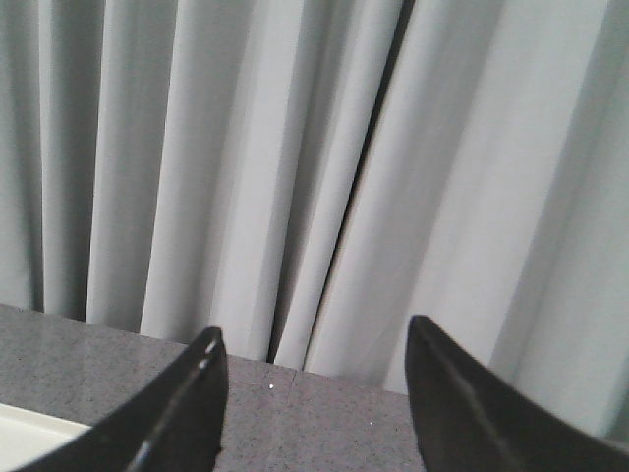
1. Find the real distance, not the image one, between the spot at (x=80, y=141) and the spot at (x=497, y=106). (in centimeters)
As the crow flies, the spot at (x=80, y=141) to the spot at (x=497, y=106) is 54.7 cm.
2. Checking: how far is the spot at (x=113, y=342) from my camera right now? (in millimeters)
The spot at (x=113, y=342) sits 656 mm from the camera.
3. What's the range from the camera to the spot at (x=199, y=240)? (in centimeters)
The range from the camera to the spot at (x=199, y=240) is 67.7 cm.
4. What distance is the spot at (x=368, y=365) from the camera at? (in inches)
Measured from the camera, the spot at (x=368, y=365) is 27.4 in away.
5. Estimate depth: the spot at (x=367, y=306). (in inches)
Seen from the camera, the spot at (x=367, y=306) lies at a depth of 25.9 in.
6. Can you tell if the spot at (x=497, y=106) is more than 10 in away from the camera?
yes
